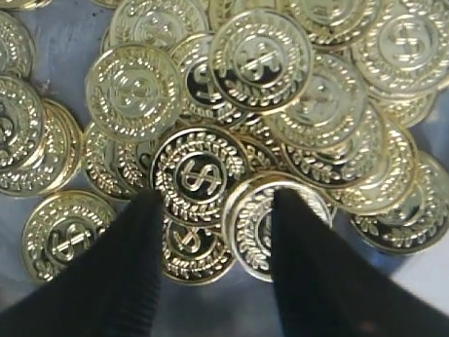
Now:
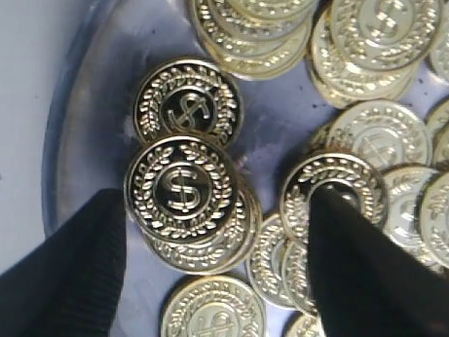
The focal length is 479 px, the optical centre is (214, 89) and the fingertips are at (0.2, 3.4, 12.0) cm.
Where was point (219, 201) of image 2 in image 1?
[28, 123]
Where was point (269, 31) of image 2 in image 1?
out of view
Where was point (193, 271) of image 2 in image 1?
[34, 193]
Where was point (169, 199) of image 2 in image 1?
out of view
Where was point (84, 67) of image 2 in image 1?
out of view
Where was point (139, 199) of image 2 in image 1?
out of view
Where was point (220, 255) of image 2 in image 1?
[51, 171]
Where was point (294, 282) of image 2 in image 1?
[130, 176]
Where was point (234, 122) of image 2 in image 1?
[25, 51]
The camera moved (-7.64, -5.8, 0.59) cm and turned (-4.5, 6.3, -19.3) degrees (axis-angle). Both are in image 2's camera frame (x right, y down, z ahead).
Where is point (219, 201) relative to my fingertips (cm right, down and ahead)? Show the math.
Same point in image 1: (28, 123)
Lens distortion: small
Corrected for the turn = (28, 123) rotated by (4.5, -6.3, 19.3) degrees = (-30, 11)
Shift in x = -30 - 219 = -249 px
Pixels from centre = -30 - 214 = -244 px
Depth = (focal length * move right - pixels from centre * move ahead) / shift = (479 * (-7.64) - (-244) * 0.59) / (-249) = (-3659.56 - (-143.96)) / (-249) = -3515.6 / (-249) = 14.1 cm
Right of the camera = (x - centre x) * depth / focal length = (219 - 214) * 14.1 / 479 = 0.1 cm
Down from the camera = (y - centre y) * depth / focal length = (201 - 89) * 14.1 / 479 = 3.3 cm
Offset = (right, down, depth) - fingertips = (0.1, 3.3, 14.1) - (0.2, 3.4, 12.0) = (-0.1, -0.1, 2.1) cm
Would the fingertips close on that exact spot? no
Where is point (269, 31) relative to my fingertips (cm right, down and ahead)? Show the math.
Same point in image 1: out of view, so can't triangulate
Depth by eye ≈ 13.7 cm
Right of the camera = (x - centre x) * depth / focal length = (269 - 214) * 13.7 / 479 = 1.6 cm
Down from the camera = (y - centre y) * depth / focal length = (31 - 89) * 13.7 / 479 = -1.7 cm
Offset = (right, down, depth) - fingertips = (1.6, -1.7, 13.7) - (0.2, 3.4, 12.0) = (1.4, -5.1, 1.7) cm
Would the fingertips close on that exact spot? no
